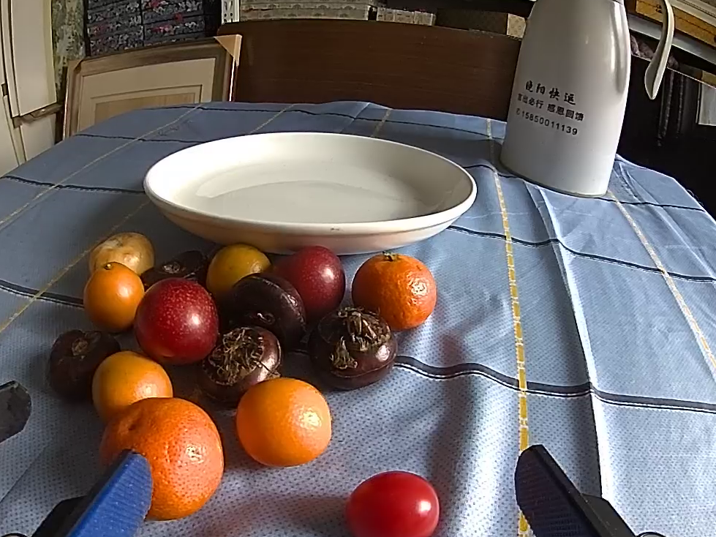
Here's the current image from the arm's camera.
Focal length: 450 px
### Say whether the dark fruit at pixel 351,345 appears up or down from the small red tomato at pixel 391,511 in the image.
up

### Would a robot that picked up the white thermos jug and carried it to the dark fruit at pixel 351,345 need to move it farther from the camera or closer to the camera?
closer

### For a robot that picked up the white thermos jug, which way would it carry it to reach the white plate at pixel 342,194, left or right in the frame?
left

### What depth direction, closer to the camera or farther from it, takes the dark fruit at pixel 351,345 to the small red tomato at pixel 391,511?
closer

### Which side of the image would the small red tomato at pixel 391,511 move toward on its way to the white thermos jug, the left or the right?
right

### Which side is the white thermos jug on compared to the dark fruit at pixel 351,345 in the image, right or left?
right

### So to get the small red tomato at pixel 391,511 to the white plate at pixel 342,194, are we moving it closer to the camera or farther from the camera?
farther

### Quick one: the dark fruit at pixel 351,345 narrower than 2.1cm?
nope

